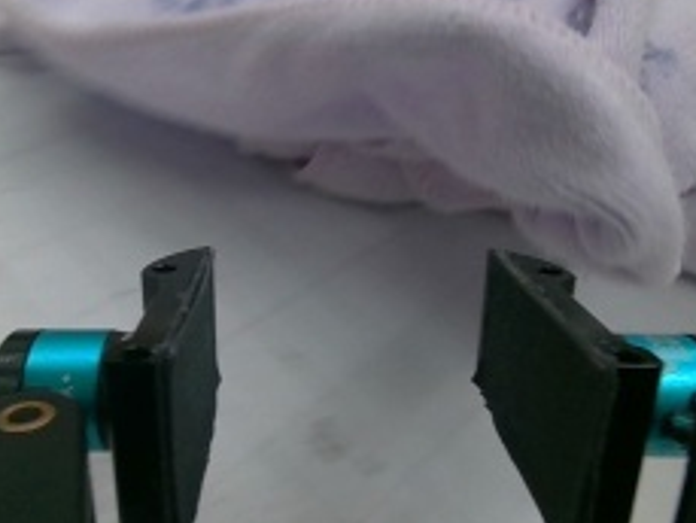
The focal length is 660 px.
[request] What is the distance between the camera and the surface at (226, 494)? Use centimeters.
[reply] 11.9 centimetres
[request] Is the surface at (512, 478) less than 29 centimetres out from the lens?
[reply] yes
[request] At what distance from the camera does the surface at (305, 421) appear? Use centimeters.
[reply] 13.4 centimetres
